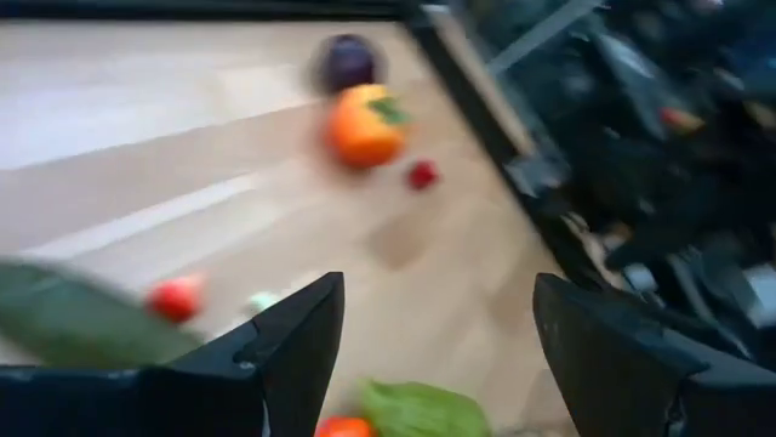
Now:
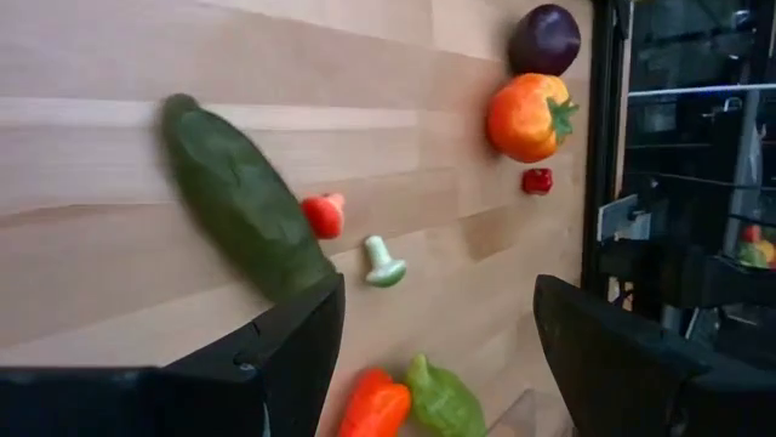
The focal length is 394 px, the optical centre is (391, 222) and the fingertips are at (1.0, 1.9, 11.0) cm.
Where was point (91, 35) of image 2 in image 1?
out of view
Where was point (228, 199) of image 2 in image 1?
[32, 325]
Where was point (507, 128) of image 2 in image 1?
[348, 144]
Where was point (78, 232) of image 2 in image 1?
out of view
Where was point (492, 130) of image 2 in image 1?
[343, 153]
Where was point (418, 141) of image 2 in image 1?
[270, 195]
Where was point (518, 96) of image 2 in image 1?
[342, 115]
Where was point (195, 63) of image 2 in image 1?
out of view
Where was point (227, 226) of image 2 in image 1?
[39, 345]
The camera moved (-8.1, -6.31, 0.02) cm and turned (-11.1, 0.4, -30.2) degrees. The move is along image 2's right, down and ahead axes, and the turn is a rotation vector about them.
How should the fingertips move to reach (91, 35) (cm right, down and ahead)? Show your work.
In image 1: out of view, so can't triangulate
Estimated depth ≈ 15.0 cm
Right of the camera ≈ -11.6 cm
Down from the camera ≈ -7.2 cm
Offset = (right, down, depth) - fingertips = (-11.6, -7.2, 15.0) - (1.0, 1.9, 11.0) = (-12.6, -9.1, 4.0) cm
Would closing now pinch that exact spot? no
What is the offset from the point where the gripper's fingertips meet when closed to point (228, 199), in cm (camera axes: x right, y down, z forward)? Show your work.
In image 1: (32, 325)
Lens distortion: small
With the camera's turn undone = (32, 325) rotated by (11.1, -0.4, 30.2) degrees = (38, 53)
Parallax in x = 38 - 228 = -190 px
Pixels from centre = 38 - 391 = -353 px
Depth = (focal length · move right - pixels from centre · move ahead) / parallax = (394 · (-8.1) - (-353) · 0.02) / (-190) = (-3191.4 - (-7.06)) / (-190) = -3184.34 / (-190) = 16.8 cm
Right of the camera = (x - centre x) · depth / focal length = (228 - 391) · 16.8 / 394 = -7.0 cm
Down from the camera = (y - centre y) · depth / focal length = (199 - 222) · 16.8 / 394 = -1.0 cm
Offset = (right, down, depth) - fingertips = (-7.0, -1.0, 16.8) - (1.0, 1.9, 11.0) = (-8.0, -2.9, 5.8) cm
Would closing now pinch that exact spot? no
